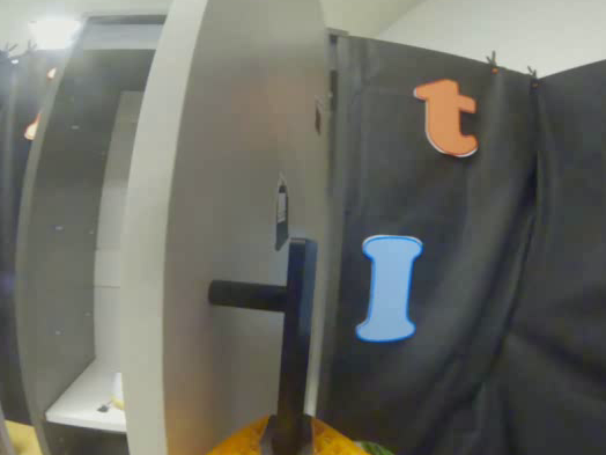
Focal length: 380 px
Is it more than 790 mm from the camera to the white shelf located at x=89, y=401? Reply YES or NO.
NO
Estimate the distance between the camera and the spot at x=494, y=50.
1191 mm
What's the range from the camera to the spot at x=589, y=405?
627 mm
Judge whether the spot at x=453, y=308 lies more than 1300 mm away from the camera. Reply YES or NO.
NO
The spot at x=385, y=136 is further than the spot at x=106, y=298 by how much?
297 mm
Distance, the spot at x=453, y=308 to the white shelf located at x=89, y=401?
845 mm
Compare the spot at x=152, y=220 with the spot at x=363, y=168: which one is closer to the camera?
the spot at x=152, y=220
